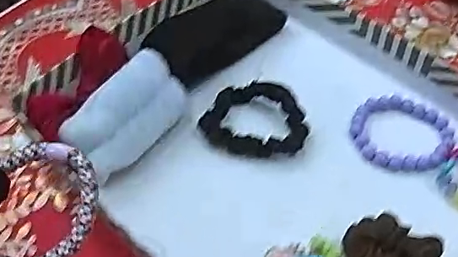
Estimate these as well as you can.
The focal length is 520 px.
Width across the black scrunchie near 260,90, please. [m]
0.067
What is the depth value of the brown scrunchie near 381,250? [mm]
278
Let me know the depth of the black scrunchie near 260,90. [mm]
345
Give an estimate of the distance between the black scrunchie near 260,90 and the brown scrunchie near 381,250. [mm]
137
